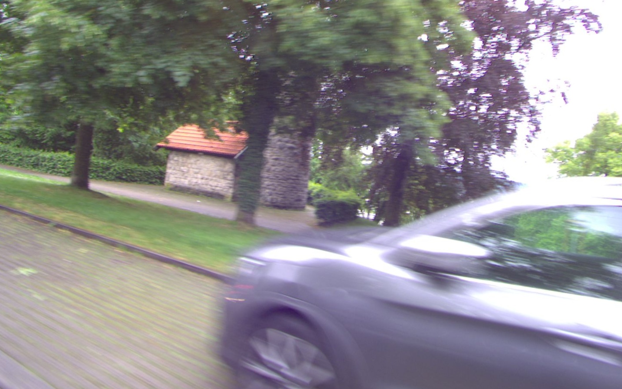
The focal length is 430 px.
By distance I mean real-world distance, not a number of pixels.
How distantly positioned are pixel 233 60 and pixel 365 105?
2822mm

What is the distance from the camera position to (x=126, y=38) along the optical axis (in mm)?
7743

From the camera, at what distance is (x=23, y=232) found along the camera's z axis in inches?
281

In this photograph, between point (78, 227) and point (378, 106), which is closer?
point (78, 227)

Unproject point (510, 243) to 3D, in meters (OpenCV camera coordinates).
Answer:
(0.92, 0.22, 1.91)

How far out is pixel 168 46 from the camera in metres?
7.80

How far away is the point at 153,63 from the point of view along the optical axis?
7.74m

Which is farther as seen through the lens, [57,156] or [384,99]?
[57,156]

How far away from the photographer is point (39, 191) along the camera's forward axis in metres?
12.0

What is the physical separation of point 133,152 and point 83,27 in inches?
995

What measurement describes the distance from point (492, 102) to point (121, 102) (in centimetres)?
1350

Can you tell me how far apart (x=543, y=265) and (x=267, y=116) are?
8.35 m

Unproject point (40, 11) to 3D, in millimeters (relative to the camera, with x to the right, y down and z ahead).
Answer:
(-3829, -2507, 6361)

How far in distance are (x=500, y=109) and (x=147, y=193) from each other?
692 inches

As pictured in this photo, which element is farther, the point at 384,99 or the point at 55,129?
the point at 384,99

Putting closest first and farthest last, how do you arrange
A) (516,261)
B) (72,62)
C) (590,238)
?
(590,238)
(516,261)
(72,62)

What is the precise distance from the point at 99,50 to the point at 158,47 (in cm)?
99

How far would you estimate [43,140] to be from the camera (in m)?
29.0

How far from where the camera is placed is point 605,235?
1734 millimetres

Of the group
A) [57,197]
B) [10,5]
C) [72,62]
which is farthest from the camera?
[57,197]

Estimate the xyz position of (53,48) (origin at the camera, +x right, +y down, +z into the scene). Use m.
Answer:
(-3.74, -2.05, 6.52)

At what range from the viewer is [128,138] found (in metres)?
26.7

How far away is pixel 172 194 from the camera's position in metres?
24.3
